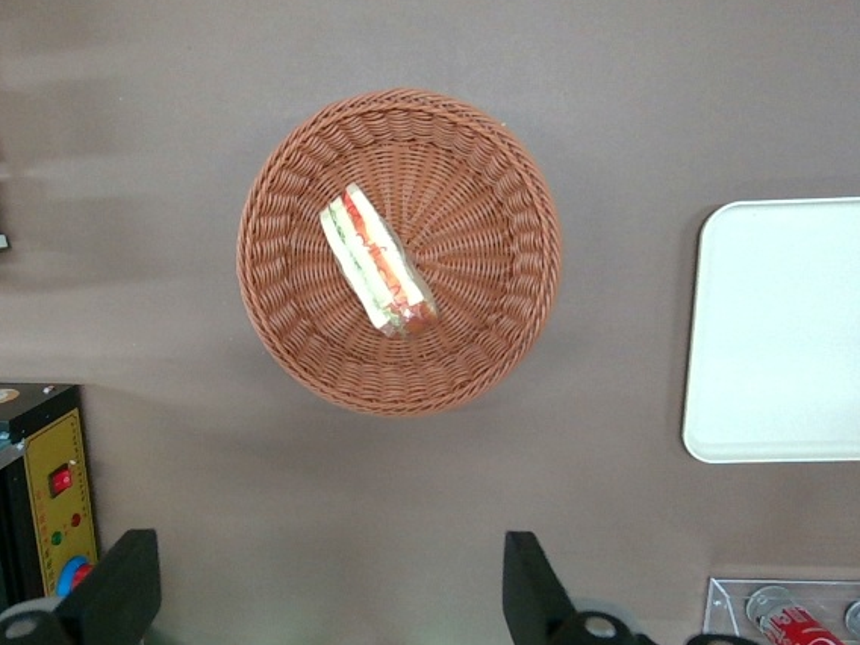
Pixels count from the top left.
- width of the basket at x=286, y=329: 290 mm
- the sandwich at x=376, y=262 measured width: 53 mm
- the sandwich at x=376, y=262 to the tray at x=777, y=335 dist: 414 mm
